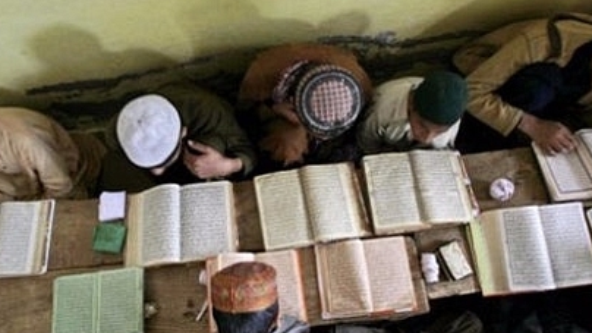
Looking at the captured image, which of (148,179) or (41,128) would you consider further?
(148,179)

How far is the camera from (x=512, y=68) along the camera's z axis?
2.11 meters

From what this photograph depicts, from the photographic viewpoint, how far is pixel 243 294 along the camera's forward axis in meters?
1.34

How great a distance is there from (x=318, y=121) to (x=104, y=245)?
2.82ft

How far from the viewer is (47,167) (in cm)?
201

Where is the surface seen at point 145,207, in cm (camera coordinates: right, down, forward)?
(-53, 14, 179)

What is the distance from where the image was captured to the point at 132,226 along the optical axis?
1.79m

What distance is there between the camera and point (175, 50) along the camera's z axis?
2313 mm

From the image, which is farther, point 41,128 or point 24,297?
point 41,128

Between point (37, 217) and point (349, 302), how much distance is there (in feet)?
3.70

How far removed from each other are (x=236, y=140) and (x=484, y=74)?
3.39 ft

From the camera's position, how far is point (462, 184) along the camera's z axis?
1.82 m

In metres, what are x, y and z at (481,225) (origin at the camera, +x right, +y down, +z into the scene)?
(0.64, 0.20, 1.80)

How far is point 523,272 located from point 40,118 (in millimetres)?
1928

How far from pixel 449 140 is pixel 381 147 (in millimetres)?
254

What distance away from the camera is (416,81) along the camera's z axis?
2007mm

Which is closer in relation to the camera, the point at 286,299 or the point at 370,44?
the point at 286,299

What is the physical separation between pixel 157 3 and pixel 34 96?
0.89 m

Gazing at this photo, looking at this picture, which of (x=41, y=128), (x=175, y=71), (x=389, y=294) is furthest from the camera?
(x=175, y=71)

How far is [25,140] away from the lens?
77.2 inches

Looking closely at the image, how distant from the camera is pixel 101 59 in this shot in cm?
229

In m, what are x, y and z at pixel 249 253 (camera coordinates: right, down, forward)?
(-0.16, 0.29, 1.73)

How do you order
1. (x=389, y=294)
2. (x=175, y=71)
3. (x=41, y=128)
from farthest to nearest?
(x=175, y=71) → (x=41, y=128) → (x=389, y=294)
